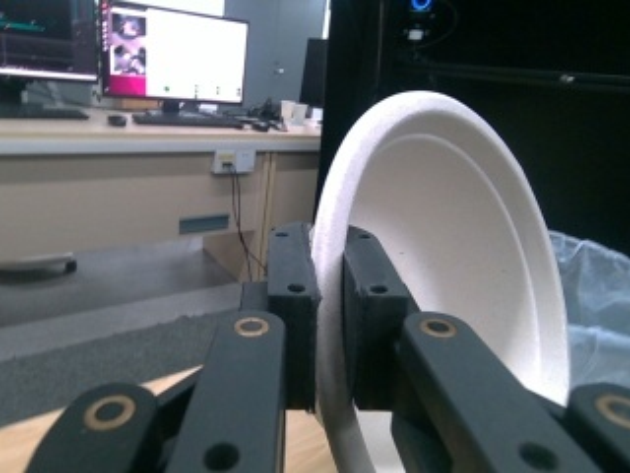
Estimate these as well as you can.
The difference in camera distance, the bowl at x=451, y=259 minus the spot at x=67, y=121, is -1.2 m.
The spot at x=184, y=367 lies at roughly 1.4 m from the camera.
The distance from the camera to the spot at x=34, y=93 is 1.7 m.
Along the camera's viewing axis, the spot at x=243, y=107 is 2.0 m out.
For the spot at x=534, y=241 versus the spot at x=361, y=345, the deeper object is the spot at x=534, y=241.
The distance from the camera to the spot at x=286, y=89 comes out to 4.9 m.
